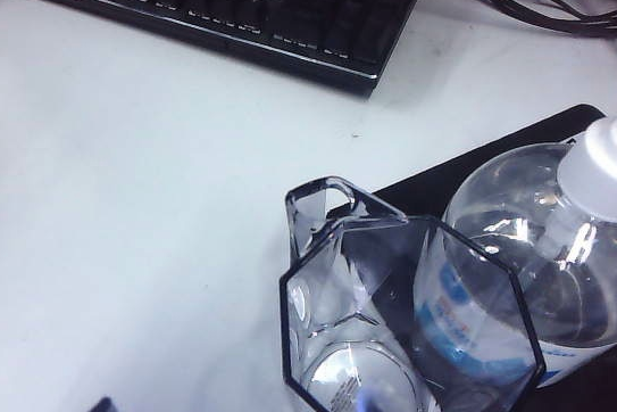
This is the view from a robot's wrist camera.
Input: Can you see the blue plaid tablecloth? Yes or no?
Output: No
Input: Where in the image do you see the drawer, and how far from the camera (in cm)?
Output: This photo doesn't show any drawer.
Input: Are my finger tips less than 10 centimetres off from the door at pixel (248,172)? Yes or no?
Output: I don't see any door in this image.
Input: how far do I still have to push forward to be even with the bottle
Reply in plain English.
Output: Counting only the direction the gripper points, the bottle is ahead of the jaw tips by 8.7 centimetres.
